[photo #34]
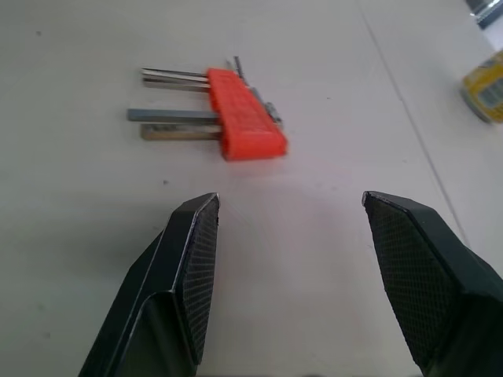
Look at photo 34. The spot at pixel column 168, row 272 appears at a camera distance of 2.4 inches.
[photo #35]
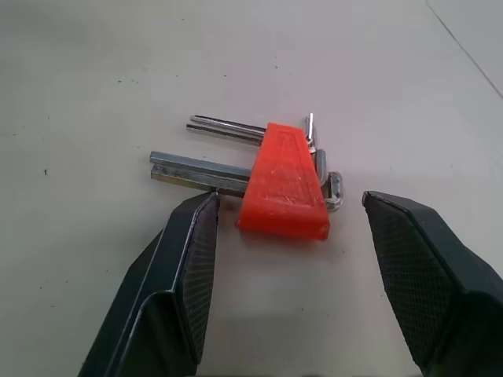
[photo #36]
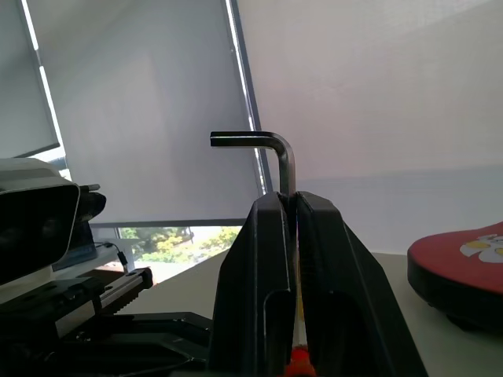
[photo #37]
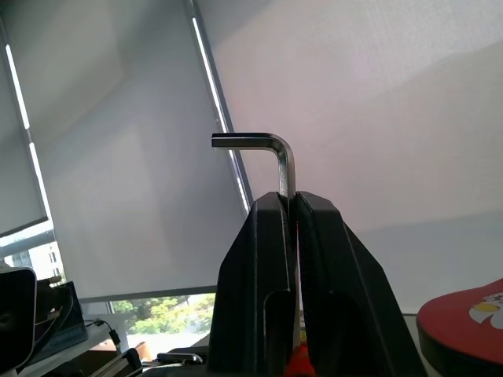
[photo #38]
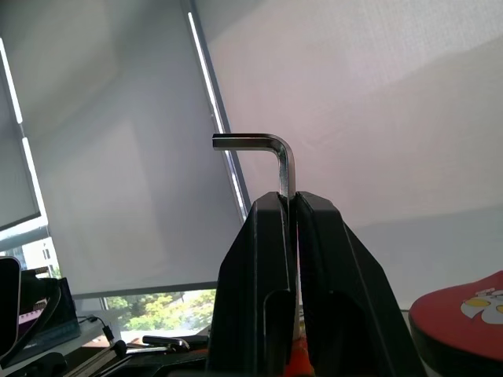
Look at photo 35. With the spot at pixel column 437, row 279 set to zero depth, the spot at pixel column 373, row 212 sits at 1.4 inches.
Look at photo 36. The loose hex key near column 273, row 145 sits 4.1 inches from the camera.
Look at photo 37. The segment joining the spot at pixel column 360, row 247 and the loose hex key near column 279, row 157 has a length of 1.7 inches.
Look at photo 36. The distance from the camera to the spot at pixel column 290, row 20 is 29.9 inches.
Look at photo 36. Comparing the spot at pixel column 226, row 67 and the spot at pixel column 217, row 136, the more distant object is the spot at pixel column 226, row 67.
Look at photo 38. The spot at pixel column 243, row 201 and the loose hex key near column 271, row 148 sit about 29.6 inches from each other.
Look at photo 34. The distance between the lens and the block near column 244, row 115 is 5.3 inches.
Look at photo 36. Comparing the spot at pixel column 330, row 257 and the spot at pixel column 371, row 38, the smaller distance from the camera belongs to the spot at pixel column 330, row 257.
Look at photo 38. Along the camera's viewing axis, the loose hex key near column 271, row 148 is 4.2 inches out.
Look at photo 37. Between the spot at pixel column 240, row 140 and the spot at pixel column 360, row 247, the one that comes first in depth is the spot at pixel column 360, row 247.
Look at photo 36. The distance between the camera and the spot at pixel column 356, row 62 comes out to 27.1 inches.
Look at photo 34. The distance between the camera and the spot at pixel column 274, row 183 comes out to 5.5 inches.
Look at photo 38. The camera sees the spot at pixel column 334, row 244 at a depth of 2.7 inches.
